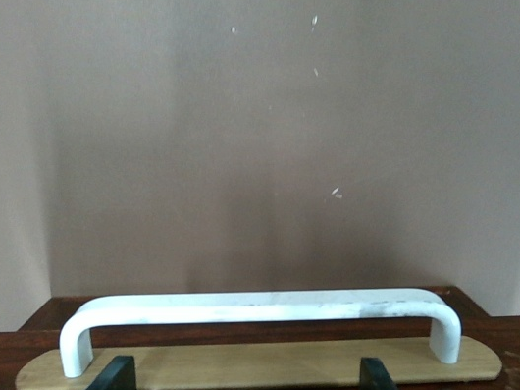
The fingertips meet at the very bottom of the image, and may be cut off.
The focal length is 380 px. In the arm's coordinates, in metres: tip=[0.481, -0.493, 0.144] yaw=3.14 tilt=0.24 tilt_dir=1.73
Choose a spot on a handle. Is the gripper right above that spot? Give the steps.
Handle: at (258, 307)
Where the gripper would land: (247, 379)
Error right in the picture ≈ 0.006 m
Error up in the picture ≈ 0.028 m
Picture right, in the arm's axes = (cos(yaw), sin(yaw)) = (cos(3.14), sin(3.14)) = (-1.000, 0.002)
Picture up, in the arm's axes = (-sin(yaw), cos(yaw)) = (-0.002, -1.000)
Move = error right × picture right + error up × picture up = 0.006 × (-1.000, 0.002) + 0.028 × (-0.002, -1.000) = (-0.006, -0.028) m
Target = tip + move = (0.481, -0.493) + (-0.006, -0.028) = (0.475, -0.521) m
Length of the move = √((-0.006)² + (-0.028)²) = 0.029 m
Lined up (within 0.02 m)? 0.029 ≥ 0.02, so no
